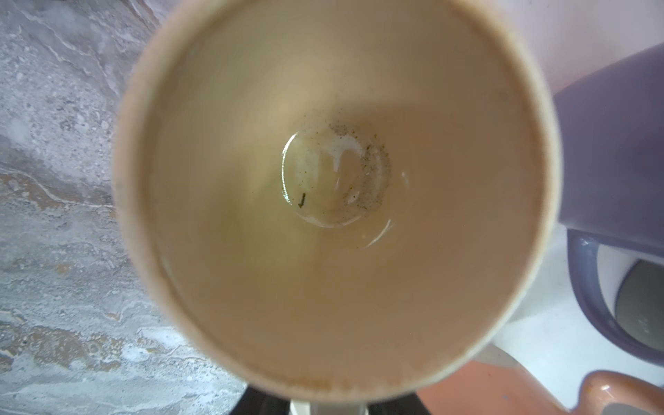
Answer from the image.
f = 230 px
- Please tell me the depth of the spot at pixel 54,279 as seen from the camera.
- 142 mm
- Please tell me the depth of the spot at pixel 136,310 as seen from the camera.
- 148 mm
- Please tell me the depth of the spot at pixel 363,334 as seen from the camera.
- 63 mm
- Please tell me the depth of the spot at pixel 137,45 as seen from the camera.
- 120 mm
- Please tell me the depth of the spot at pixel 588,350 as seen from the camera.
- 159 mm
- Please tell me the depth of the spot at pixel 556,294 as seen from the camera.
- 150 mm
